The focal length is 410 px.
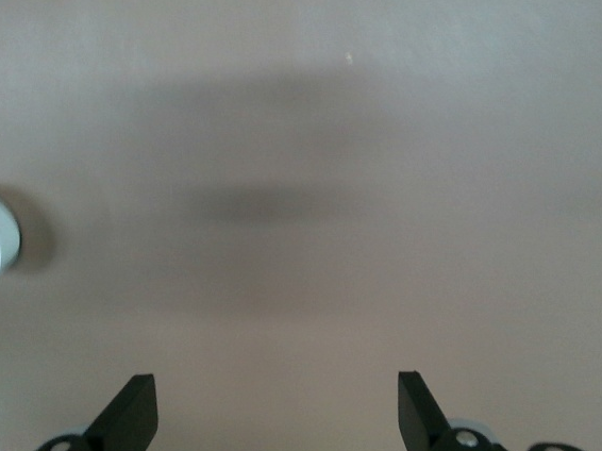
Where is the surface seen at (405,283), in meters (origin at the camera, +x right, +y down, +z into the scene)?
(0.115, 0.064, 0.452)

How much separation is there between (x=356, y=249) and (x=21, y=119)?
15.89 inches

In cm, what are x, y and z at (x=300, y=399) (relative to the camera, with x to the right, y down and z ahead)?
(-0.1, 22.9, 53.9)

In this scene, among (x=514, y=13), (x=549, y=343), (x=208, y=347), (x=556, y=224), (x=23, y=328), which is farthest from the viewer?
(x=23, y=328)

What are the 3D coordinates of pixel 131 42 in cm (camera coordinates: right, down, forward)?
(-17.0, -18.4, 41.3)

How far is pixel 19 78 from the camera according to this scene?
1.466 ft

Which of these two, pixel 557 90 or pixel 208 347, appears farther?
pixel 208 347

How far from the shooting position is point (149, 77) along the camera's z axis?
1.386 ft

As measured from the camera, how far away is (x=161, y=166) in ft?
1.496

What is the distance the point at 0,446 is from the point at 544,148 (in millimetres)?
898

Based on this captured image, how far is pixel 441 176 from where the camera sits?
0.407 metres

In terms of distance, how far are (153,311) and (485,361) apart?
410 mm

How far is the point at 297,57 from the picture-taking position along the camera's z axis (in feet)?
1.284

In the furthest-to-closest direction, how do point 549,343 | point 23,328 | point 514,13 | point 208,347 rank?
1. point 23,328
2. point 208,347
3. point 549,343
4. point 514,13

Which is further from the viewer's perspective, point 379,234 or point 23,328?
point 23,328

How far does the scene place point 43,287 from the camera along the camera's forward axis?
0.547 meters

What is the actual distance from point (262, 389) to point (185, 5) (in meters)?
0.458

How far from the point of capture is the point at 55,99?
44.8cm

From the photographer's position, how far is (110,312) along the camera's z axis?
21.35 inches

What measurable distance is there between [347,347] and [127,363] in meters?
0.309

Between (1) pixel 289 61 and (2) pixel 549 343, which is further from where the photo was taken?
(2) pixel 549 343

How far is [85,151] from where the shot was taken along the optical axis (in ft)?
1.526

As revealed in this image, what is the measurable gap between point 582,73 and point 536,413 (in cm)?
38.3
